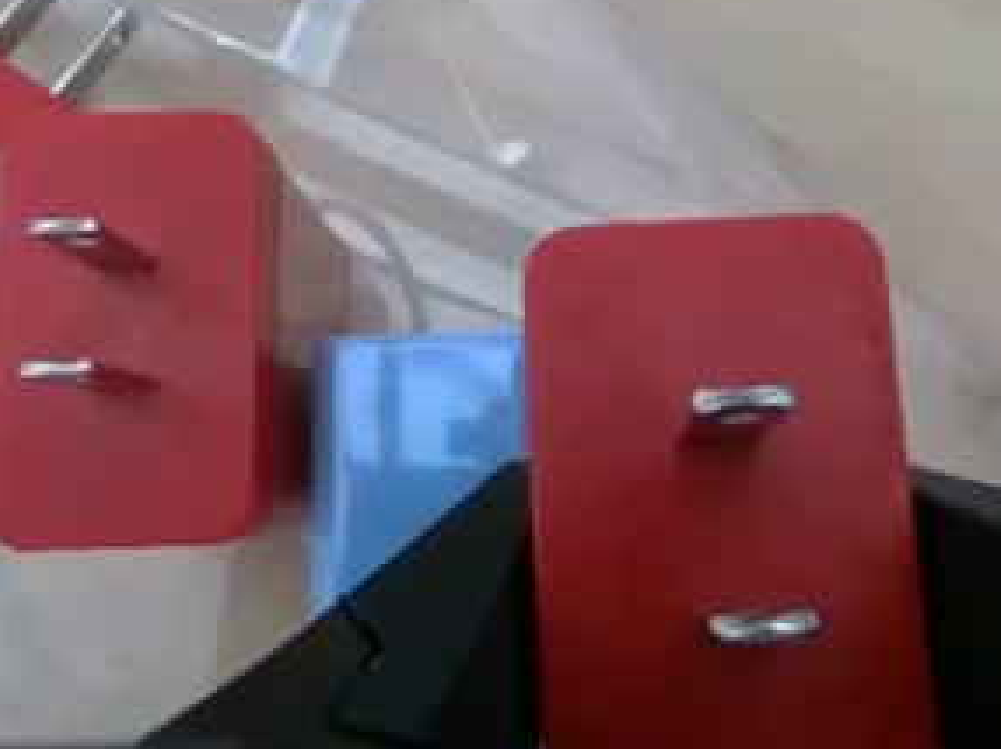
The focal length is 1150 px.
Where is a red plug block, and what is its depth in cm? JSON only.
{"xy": [726, 530], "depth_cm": 8.2}
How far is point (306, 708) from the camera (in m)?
0.060
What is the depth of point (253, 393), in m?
0.119
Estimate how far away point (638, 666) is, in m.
0.081
